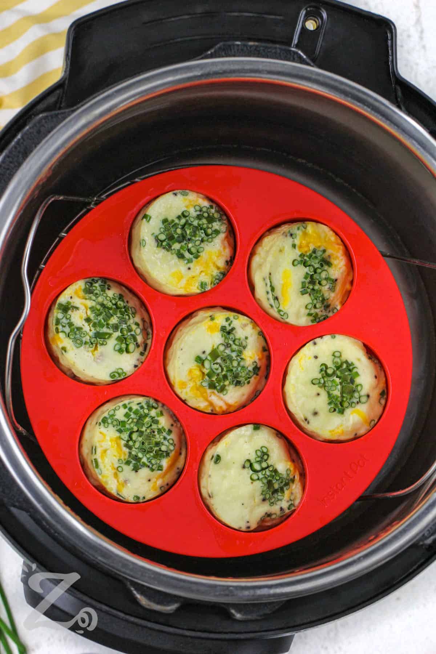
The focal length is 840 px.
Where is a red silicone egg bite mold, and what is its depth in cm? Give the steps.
Pixel: (198, 427)
Edge pixels: (191, 168), (240, 555)
Size in the image = sqrt((240 - 191)^2 + (555 - 168)^2) = 390 px
True size ≈ 20.0 cm
Depth = focal length * true size / size in the image = 840 * 20.0 / 390 = 43.1 cm
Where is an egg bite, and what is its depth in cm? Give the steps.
Pixel: (182, 242)
Edge pixels: (146, 206), (219, 281)
Size in the image = sqrt((219 - 146)^2 + (281 - 206)^2) = 105 px
True size ≈ 5.4 cm
Depth = focal length * true size / size in the image = 840 * 5.4 / 105 = 43.2 cm
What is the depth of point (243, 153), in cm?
47.6
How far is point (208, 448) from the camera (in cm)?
43.2
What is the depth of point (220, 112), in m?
0.442
